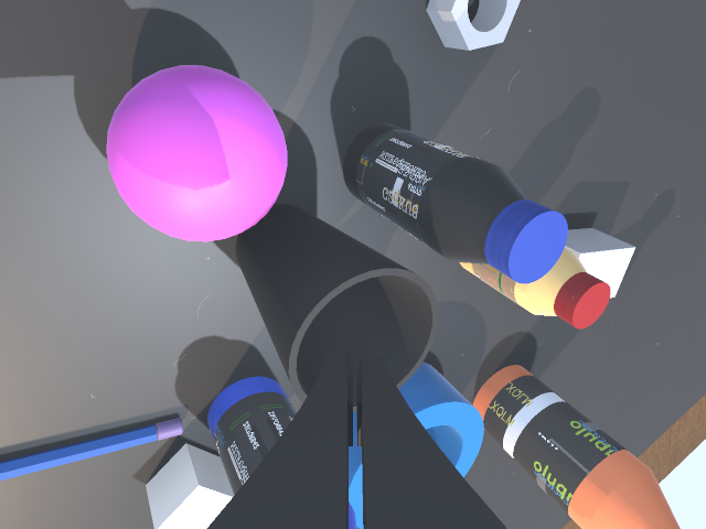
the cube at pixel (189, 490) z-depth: 27.1cm
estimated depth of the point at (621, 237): 43.0cm
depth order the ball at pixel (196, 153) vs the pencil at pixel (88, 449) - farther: the pencil
